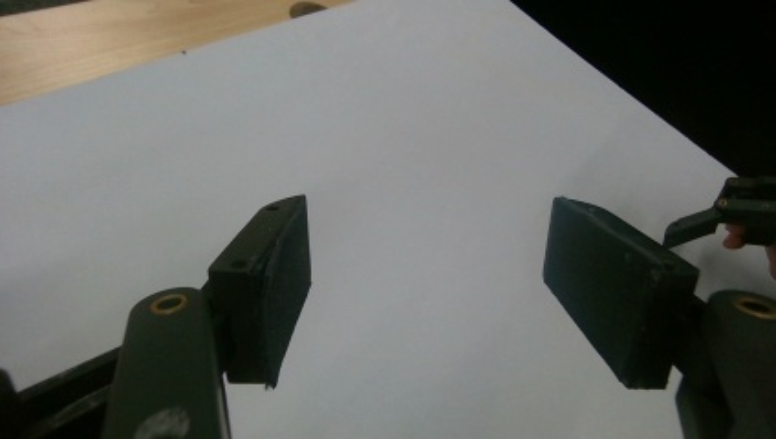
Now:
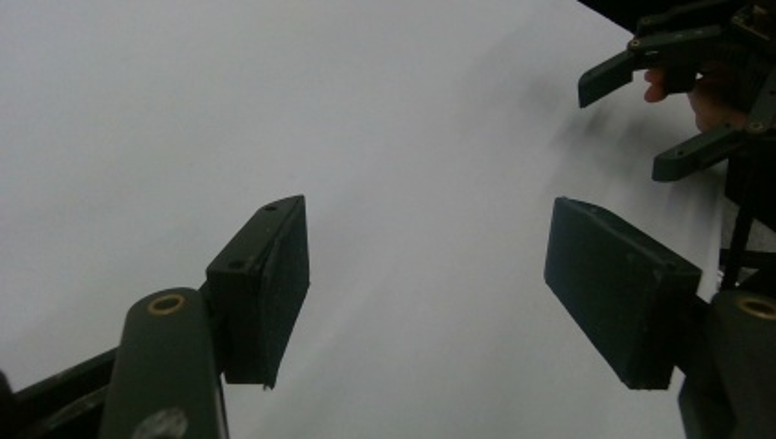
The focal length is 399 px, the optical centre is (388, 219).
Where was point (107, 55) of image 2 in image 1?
[276, 170]
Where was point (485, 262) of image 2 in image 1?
[578, 394]
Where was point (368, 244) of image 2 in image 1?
[483, 369]
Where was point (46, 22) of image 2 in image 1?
[231, 137]
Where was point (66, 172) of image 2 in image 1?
hidden
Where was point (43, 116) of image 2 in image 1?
[232, 229]
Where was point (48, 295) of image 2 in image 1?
[246, 400]
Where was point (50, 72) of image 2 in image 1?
[236, 186]
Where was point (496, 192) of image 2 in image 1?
hidden
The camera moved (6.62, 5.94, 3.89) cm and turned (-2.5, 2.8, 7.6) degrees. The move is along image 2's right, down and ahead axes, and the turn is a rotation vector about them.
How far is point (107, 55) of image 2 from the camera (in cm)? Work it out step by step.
In image 1: (276, 170)
Lens distortion: small
Corrected for the turn = (276, 170) rotated by (2.5, -2.8, -7.6) degrees = (247, 168)
Parallax in x = 247 − 107 = 140 px
Pixels from centre = 247 − 388 = -141 px
Depth = (focal length × move right − pixels from centre × move ahead) ÷ parallax = (399 × 6.62 − (-141) × 3.89) ÷ 140 = (2641.38 − (-548.49)) ÷ 140 = 3189.87 ÷ 140 = 22.8 cm
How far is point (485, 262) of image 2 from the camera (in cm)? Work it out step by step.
In image 1: (578, 394)
Lens distortion: small
Corrected for the turn = (578, 394) rotated by (2.5, -2.8, -7.6) degrees = (571, 346)
Parallax in x = 571 − 485 = 86 px
Pixels from centre = 571 − 388 = 183 px
Depth = (focal length × move right − pixels from centre × move ahead) ÷ parallax = (399 × 6.62 − 183 × 3.89) ÷ 86 = (2641.38 − 711.87) ÷ 86 = 1929.51 ÷ 86 = 22.4 cm
